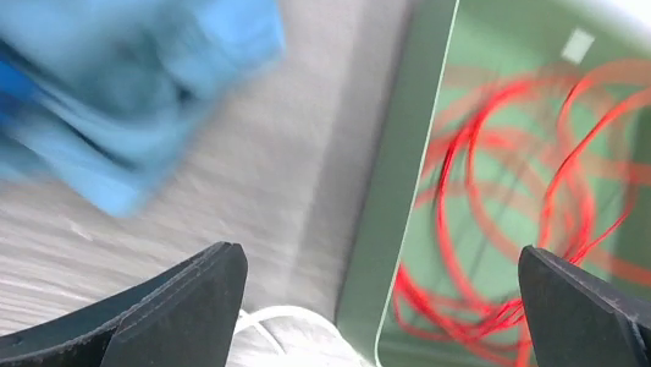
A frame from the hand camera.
Figure out whether the light blue cloth at (139, 7) lies left or right of the hand.
Options: right | left
Answer: left
Test item: indicate whether the green tray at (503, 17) is located left or right of the gripper.
Options: right | left
Answer: right
Along the gripper's forward direction, how far do the fingertips have left to the light blue cloth at (139, 7)?
Options: 79 mm | 117 mm
Answer: 79 mm
What forward distance along the gripper's pointing direction separates the fingertips from the green tray?
Options: 95 mm | 167 mm
Answer: 167 mm
